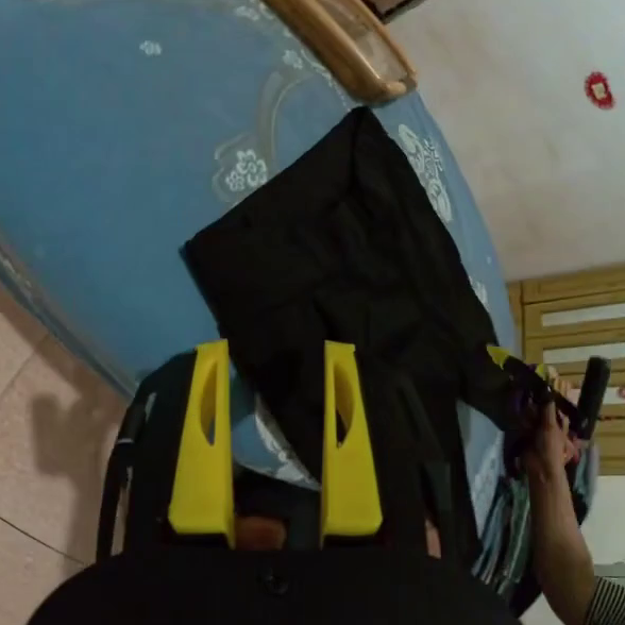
From where this photo was taken, how far away is the spot at pixel x=366, y=111?
Answer: 55.7 cm
distance from camera to the spot at pixel x=81, y=390?
Answer: 73.6 cm
Could you estimate how far the spot at pixel x=323, y=113 is from the camera?
Answer: 52.5 cm
the depth at the spot at pixel x=361, y=136?
Answer: 53.6 cm
Tell me if the spot at pixel x=86, y=238 is nearer to the camera than 10 cm.
Answer: no
